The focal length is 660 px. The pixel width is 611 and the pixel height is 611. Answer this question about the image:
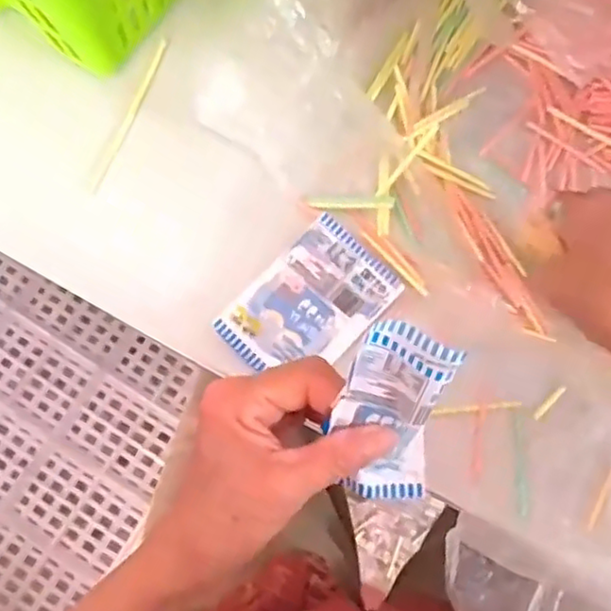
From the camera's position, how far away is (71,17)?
433mm

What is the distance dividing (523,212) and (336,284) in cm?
13.3

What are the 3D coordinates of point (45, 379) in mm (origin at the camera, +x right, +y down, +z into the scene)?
(-305, 87, 776)

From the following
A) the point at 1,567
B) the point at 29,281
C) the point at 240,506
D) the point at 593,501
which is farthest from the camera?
the point at 29,281

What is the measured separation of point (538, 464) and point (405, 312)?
121 millimetres

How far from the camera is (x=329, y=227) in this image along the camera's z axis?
429 mm

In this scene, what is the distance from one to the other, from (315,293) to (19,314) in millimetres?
513

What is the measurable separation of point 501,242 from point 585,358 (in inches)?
3.49

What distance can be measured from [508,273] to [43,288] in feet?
1.929

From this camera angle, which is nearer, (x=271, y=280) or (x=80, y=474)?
(x=271, y=280)

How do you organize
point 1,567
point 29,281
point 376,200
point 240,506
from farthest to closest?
1. point 29,281
2. point 1,567
3. point 376,200
4. point 240,506

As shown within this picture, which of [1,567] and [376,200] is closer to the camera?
[376,200]

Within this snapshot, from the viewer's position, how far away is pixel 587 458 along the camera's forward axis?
1.285 feet

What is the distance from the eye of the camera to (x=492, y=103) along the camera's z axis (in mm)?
453

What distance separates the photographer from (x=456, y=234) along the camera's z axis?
0.429 metres

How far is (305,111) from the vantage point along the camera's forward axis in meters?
0.435

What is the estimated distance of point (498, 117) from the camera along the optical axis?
1.478 ft

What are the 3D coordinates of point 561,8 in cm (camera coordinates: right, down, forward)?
(11.4, -13.3, 29.2)

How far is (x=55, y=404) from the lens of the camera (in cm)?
76.3

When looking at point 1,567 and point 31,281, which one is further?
point 31,281

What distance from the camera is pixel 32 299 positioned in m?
0.799

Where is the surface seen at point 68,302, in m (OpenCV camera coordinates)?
(-0.284, -0.003, 0.792)

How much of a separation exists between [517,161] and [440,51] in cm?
9.7
